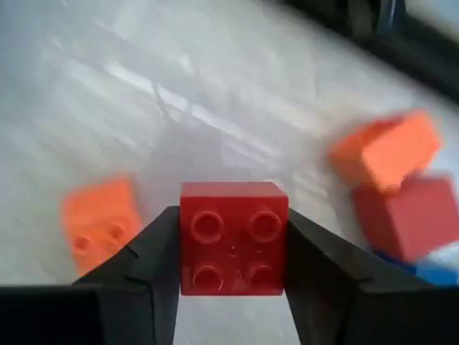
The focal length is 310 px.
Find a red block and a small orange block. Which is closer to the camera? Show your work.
Red block: at (233, 212), depth ≈ 8.7 cm
Small orange block: at (390, 149), depth ≈ 12.7 cm
Compare the depths: 8.7 < 12.7
Answer: red block
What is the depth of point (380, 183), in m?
0.128
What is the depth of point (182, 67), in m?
0.155
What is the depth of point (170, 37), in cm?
15.4
